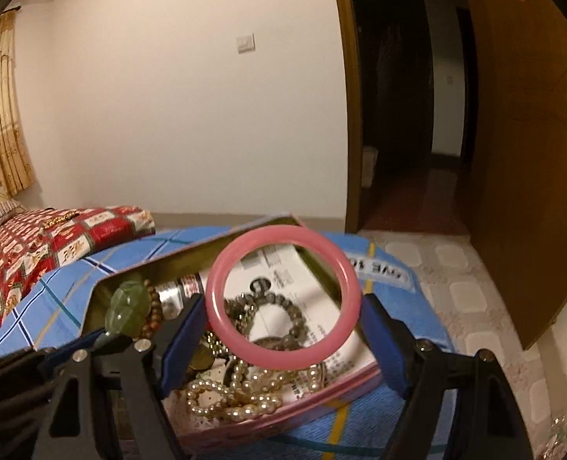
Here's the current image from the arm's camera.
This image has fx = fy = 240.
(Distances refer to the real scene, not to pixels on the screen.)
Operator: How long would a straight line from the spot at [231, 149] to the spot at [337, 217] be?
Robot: Approximately 67.3 centimeters.
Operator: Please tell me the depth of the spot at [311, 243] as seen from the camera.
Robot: That's 13.3 centimeters.
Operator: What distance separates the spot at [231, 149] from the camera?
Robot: It's about 118.0 centimeters away.
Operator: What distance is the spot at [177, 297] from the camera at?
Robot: 18.8 centimeters or so.
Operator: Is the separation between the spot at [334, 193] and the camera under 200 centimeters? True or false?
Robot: True
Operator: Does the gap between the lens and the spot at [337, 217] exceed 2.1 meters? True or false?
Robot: False
